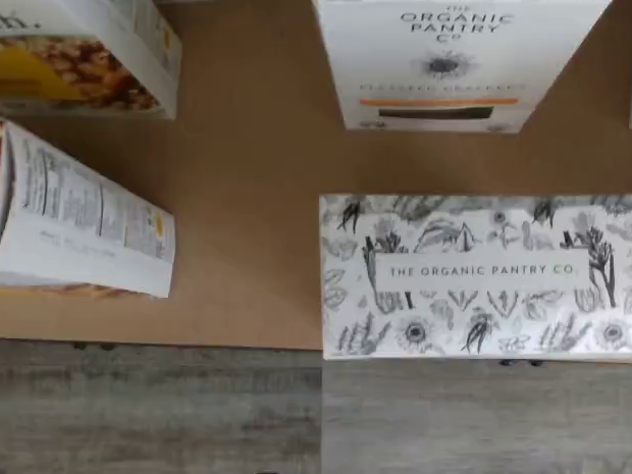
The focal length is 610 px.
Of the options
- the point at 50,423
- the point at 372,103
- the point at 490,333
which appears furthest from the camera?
the point at 50,423

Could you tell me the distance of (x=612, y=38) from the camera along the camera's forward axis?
429 millimetres

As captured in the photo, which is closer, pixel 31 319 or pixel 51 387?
pixel 31 319

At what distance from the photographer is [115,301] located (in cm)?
43.1

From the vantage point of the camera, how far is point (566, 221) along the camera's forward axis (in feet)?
0.734

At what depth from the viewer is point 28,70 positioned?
0.361 metres

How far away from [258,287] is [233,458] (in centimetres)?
15.0

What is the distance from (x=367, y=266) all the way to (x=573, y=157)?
0.815 feet

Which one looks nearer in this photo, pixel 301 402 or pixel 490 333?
pixel 490 333

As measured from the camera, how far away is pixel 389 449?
1.541ft

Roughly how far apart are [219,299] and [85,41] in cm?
18.4

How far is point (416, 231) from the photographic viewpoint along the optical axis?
0.762ft

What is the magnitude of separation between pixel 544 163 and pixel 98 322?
1.070ft

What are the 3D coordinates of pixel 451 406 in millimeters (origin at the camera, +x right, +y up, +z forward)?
(104, -130, 470)

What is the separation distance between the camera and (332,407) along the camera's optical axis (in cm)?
47.9

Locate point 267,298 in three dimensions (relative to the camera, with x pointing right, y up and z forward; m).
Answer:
(-0.033, -0.042, 0.422)

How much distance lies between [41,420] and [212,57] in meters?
0.317

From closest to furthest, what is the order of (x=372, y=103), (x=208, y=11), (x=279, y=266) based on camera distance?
(x=372, y=103) → (x=279, y=266) → (x=208, y=11)

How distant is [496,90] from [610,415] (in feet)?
0.888

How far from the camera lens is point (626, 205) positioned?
0.731 feet

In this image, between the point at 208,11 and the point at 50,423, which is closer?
the point at 208,11

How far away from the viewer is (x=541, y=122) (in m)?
0.423

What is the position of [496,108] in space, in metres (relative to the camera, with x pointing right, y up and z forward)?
(0.111, 0.078, 0.377)
